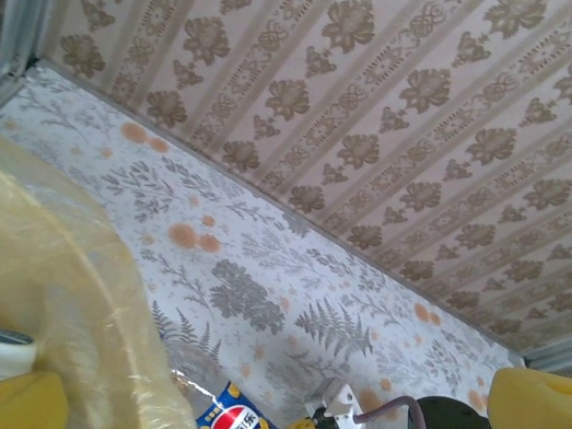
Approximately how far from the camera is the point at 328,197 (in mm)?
762

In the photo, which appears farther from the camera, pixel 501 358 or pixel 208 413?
pixel 501 358

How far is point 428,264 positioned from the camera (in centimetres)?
84.7

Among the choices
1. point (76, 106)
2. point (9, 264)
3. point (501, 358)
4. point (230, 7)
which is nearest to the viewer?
point (9, 264)

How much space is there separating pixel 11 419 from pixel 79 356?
0.391ft

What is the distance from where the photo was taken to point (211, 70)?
624 mm

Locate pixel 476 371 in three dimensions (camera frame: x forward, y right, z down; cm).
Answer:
(83.5, 37.4, 30.9)

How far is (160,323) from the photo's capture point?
1.623 feet

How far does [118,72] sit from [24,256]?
0.543 metres

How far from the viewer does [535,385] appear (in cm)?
8.1

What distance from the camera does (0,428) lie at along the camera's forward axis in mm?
69

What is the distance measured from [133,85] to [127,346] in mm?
581

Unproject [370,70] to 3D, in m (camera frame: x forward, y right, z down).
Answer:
(0.597, 0.115, -0.197)

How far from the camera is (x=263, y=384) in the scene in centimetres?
53.2

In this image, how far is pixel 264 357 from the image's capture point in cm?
55.6

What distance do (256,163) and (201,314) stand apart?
29.6 cm

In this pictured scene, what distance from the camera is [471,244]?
797 millimetres

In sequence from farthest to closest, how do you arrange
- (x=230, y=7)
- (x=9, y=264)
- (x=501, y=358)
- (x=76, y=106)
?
(x=501, y=358) > (x=76, y=106) > (x=230, y=7) > (x=9, y=264)

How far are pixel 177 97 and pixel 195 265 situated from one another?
26.9 cm

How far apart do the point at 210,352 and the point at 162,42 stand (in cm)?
43.1

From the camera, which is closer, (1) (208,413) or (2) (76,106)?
(1) (208,413)

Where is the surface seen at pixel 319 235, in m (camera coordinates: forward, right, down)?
(0.772, 0.060, 0.039)
